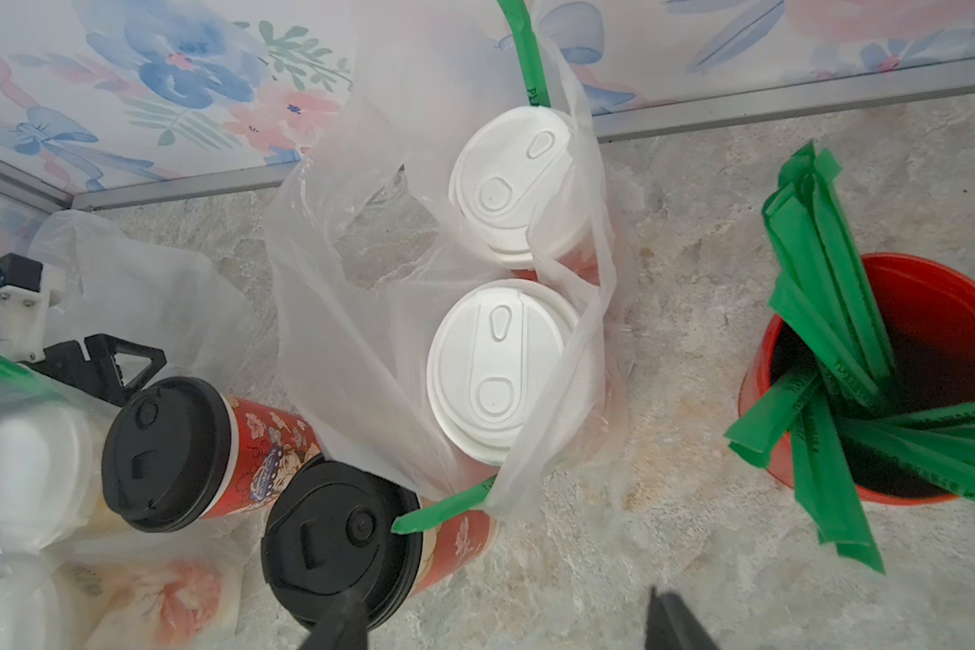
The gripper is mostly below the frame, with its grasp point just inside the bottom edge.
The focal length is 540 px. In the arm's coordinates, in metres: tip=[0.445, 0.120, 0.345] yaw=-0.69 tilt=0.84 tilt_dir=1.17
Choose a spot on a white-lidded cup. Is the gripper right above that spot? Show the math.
White-lidded cup: pixel (511, 170)
Where the gripper would land: (655, 543)
Offset right in the picture ≈ -0.049 m
Offset up in the picture ≈ 0.181 m
Picture right, in the arm's axes = (cos(yaw), sin(yaw)) = (cos(-0.69), sin(-0.69)) = (0.771, -0.637)
Picture up, in the arm's axes = (-sin(yaw), cos(yaw)) = (0.637, 0.771)
Move = offset right × picture right + offset up × picture up = -0.049 × (0.771, -0.637) + 0.181 × (0.637, 0.771) = (0.078, 0.171) m
Target = tip + move = (0.445, 0.120) + (0.078, 0.171) = (0.523, 0.291) m
Length of the move = √(0.078² + 0.171²) = 0.188 m
Lined up (within 0.02 m)? 0.188 ≥ 0.02, so no
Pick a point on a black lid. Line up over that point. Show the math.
Black lid: pixel (169, 433)
Where the gripper would land: (655, 543)
Offset right in the picture ≈ -0.264 m
Offset up in the picture ≈ 0.058 m
Picture right, in the arm's axes = (cos(yaw), sin(yaw)) = (cos(-0.69), sin(-0.69)) = (0.771, -0.637)
Picture up, in the arm's axes = (-sin(yaw), cos(yaw)) = (0.637, 0.771)
Move = offset right × picture right + offset up × picture up = -0.264 × (0.771, -0.637) + 0.058 × (0.637, 0.771) = (-0.167, 0.213) m
Target = tip + move = (0.445, 0.120) + (-0.167, 0.213) = (0.278, 0.333) m
Length of the move = √((-0.167)² + 0.213²) = 0.271 m
Already lined up (within 0.02 m)? 0.271 ≥ 0.02, so no
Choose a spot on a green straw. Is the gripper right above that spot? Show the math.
Green straw: pixel (537, 87)
Where the gripper would land: (655, 543)
Offset right in the picture ≈ -0.031 m
Offset up in the picture ≈ 0.220 m
Picture right, in the arm's axes = (cos(yaw), sin(yaw)) = (cos(-0.69), sin(-0.69)) = (0.771, -0.637)
Picture up, in the arm's axes = (-sin(yaw), cos(yaw)) = (0.637, 0.771)
Move = offset right × picture right + offset up × picture up = -0.031 × (0.771, -0.637) + 0.220 × (0.637, 0.771) = (0.116, 0.189) m
Target = tip + move = (0.445, 0.120) + (0.116, 0.189) = (0.561, 0.309) m
Length of the move = √(0.116² + 0.189²) = 0.222 m
Lined up (within 0.02 m)? 0.222 ≥ 0.02, so no
